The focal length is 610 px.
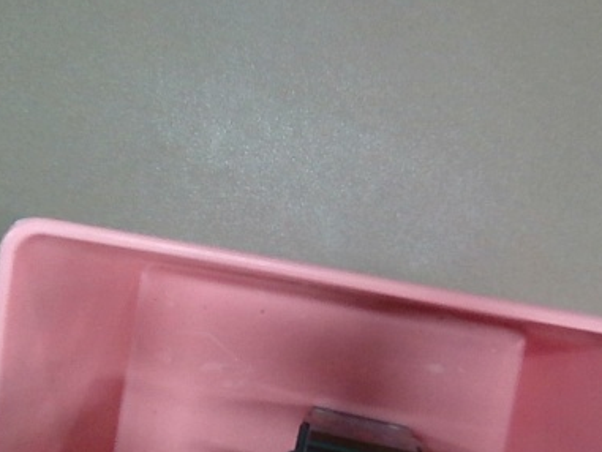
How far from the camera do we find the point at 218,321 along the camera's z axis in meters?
0.20

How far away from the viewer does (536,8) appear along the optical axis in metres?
0.20

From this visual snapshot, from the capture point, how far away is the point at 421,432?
0.20 meters

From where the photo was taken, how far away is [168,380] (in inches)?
7.88

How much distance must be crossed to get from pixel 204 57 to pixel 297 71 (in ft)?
0.10

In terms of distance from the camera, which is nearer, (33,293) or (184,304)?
(33,293)

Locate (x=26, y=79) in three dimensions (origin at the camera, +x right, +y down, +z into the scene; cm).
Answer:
(-8.8, -4.6, 20.8)

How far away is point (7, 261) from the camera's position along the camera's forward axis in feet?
0.43

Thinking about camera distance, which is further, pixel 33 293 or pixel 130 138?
pixel 130 138

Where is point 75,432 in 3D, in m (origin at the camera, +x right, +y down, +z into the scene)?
(-0.062, 0.057, 0.169)

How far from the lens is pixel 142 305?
201mm

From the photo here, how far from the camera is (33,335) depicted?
0.464 feet

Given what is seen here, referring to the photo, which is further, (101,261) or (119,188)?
(119,188)

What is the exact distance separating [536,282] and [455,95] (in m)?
0.07

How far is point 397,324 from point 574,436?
0.213 feet

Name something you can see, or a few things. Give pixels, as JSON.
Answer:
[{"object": "pink bin", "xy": [315, 285]}]

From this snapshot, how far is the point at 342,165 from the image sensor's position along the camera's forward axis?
0.663ft

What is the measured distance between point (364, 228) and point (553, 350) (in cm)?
7.0
